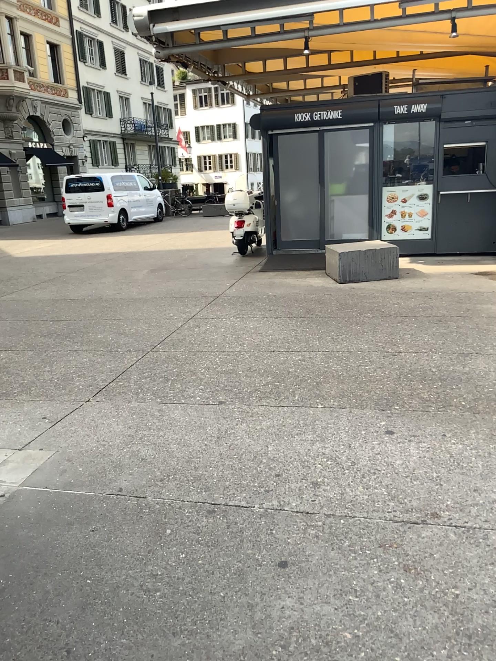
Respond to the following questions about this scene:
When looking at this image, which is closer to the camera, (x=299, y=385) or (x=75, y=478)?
(x=75, y=478)

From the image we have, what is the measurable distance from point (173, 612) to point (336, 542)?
68 cm

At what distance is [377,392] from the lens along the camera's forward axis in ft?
11.8

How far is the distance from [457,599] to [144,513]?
1.30m

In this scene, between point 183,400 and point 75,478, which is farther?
point 183,400

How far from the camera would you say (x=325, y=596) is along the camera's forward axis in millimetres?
1906

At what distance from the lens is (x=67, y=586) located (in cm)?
202

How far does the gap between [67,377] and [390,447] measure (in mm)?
2577

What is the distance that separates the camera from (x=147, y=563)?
2119 mm

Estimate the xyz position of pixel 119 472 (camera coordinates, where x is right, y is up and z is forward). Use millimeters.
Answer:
(-649, -757, 2787)

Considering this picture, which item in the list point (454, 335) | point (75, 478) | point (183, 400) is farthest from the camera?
point (454, 335)

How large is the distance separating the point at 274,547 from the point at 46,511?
1062 mm

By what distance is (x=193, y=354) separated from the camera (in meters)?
4.60

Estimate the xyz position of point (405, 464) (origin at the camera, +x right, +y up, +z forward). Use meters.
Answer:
(0.78, -0.69, 2.69)

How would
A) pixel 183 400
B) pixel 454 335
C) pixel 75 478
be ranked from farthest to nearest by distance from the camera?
pixel 454 335 > pixel 183 400 > pixel 75 478

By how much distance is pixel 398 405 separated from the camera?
3365 mm

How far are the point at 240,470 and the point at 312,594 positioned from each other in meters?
0.90

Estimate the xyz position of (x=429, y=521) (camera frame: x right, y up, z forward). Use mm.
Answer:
(749, -817, 2264)

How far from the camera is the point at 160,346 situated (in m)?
4.86

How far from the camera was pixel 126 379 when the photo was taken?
4129 millimetres

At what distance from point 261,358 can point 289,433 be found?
4.30 feet

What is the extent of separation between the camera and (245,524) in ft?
7.62
